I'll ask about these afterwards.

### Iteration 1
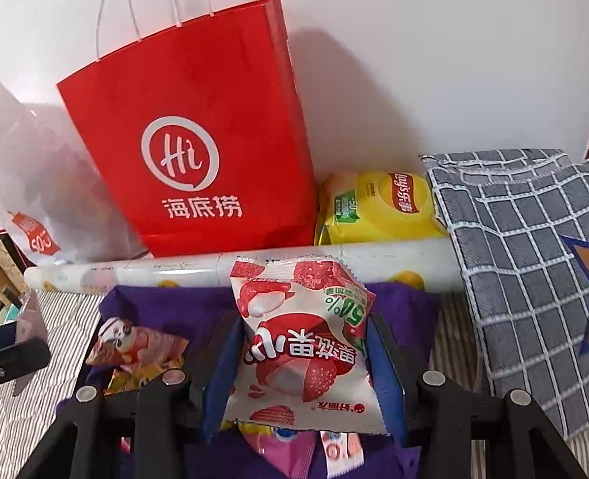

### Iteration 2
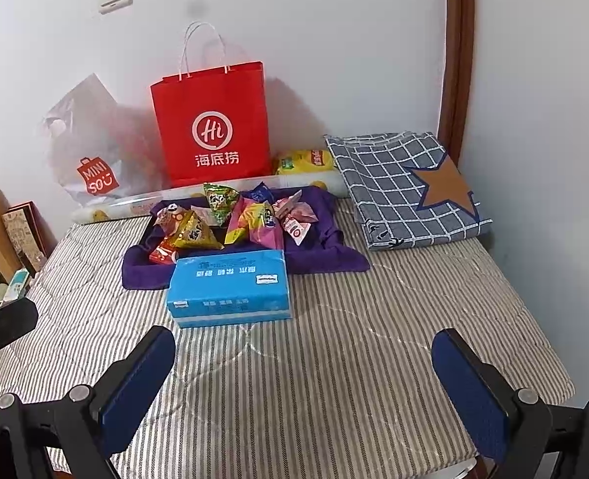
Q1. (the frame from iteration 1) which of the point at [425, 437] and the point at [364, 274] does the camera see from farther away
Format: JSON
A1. {"estimate": "point at [364, 274]"}

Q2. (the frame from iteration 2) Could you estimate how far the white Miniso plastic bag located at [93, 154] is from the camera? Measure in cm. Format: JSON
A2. {"estimate_cm": 52.3}

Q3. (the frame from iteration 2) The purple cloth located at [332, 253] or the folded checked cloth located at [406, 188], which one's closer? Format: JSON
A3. {"estimate": "purple cloth"}

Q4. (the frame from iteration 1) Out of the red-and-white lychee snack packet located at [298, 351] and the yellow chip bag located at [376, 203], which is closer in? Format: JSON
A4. {"estimate": "red-and-white lychee snack packet"}

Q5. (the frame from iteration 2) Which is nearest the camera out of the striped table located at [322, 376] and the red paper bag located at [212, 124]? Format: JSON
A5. {"estimate": "striped table"}

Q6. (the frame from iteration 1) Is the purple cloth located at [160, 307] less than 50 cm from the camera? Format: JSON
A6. {"estimate": true}

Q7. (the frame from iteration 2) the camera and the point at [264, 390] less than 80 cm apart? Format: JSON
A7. {"estimate": true}

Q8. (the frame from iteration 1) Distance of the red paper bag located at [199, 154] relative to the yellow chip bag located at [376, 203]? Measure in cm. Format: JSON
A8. {"estimate_cm": 20.0}

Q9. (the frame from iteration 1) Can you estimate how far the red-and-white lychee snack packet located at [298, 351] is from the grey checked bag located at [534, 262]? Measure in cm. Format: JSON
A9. {"estimate_cm": 27.1}

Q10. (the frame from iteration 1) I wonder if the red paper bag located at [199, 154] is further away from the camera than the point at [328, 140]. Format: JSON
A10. {"estimate": false}

